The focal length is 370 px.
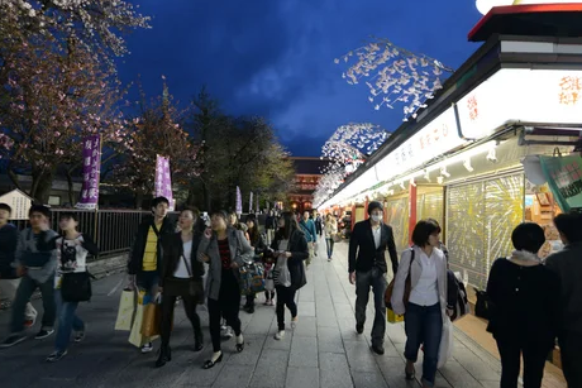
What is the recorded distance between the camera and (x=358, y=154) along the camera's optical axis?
65.5 feet

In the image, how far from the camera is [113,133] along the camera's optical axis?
17756 millimetres

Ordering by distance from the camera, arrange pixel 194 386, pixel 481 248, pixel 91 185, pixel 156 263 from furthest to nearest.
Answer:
pixel 91 185
pixel 481 248
pixel 156 263
pixel 194 386

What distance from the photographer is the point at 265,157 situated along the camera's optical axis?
109 feet

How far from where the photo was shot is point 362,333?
602cm

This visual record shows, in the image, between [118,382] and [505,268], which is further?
[118,382]

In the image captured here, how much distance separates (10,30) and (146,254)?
8.74m

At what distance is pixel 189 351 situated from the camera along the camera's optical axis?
505cm

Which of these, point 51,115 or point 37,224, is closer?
point 37,224

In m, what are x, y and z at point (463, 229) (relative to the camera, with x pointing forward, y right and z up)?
(9.27, 4.36, -0.90)

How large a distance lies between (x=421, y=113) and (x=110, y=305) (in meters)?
7.21

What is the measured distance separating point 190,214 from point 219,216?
1.22 feet

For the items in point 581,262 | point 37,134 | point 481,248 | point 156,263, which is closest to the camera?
point 581,262

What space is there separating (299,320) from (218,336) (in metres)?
2.37

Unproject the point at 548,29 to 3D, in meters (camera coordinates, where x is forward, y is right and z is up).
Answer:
(4.80, 3.35, 2.14)

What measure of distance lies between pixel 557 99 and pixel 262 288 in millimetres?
4463

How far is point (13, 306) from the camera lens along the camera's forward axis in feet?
17.2

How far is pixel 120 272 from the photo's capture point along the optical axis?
466 inches

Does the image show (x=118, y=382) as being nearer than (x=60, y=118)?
Yes

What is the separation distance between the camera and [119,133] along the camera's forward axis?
18.8 metres

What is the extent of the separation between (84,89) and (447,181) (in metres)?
13.6

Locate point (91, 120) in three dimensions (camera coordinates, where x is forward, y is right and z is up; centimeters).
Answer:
(1607, -844, 310)

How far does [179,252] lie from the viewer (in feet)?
15.4
